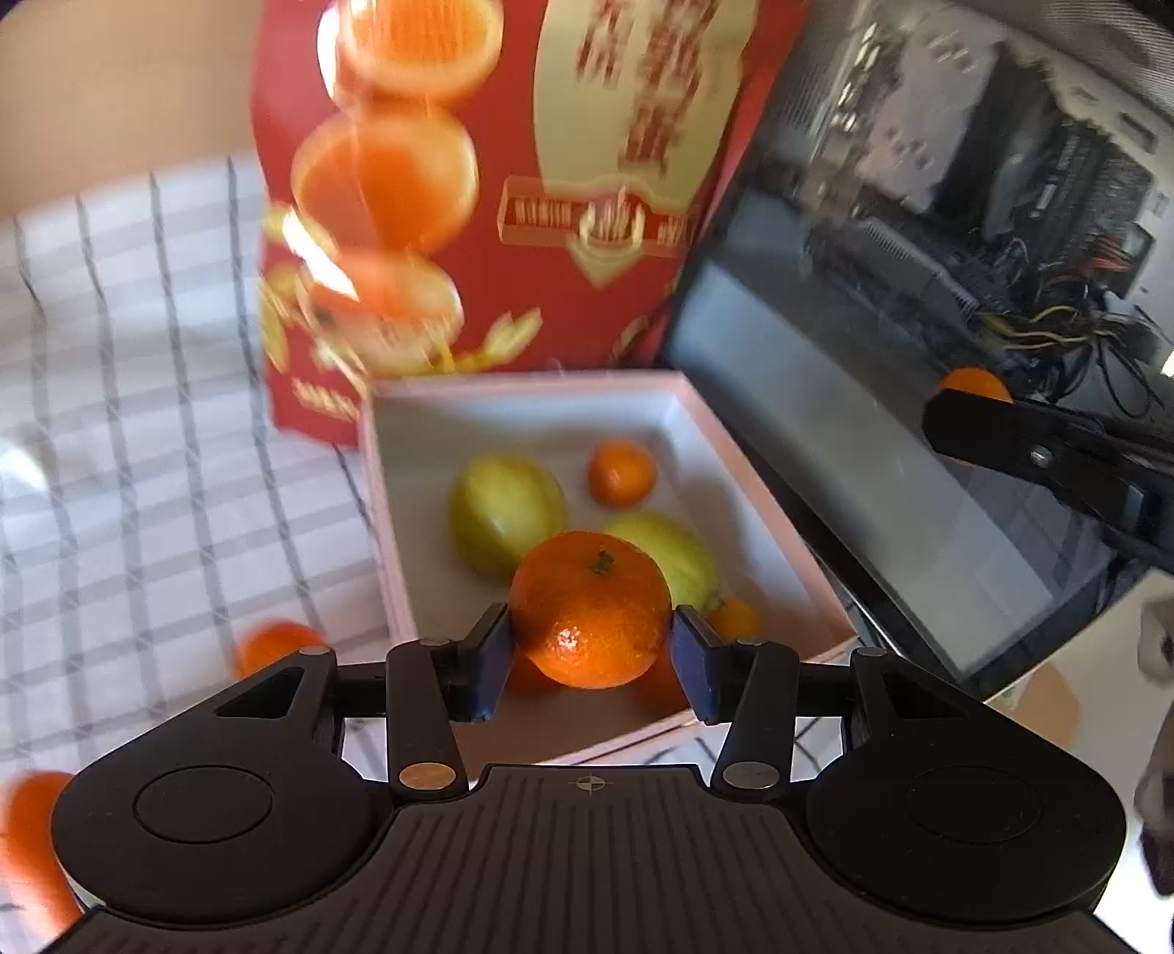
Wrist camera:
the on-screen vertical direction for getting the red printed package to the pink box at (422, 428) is down
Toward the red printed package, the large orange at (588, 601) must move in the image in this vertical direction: up.
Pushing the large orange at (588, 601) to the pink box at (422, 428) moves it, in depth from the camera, farther
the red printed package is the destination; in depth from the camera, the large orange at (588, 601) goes farther
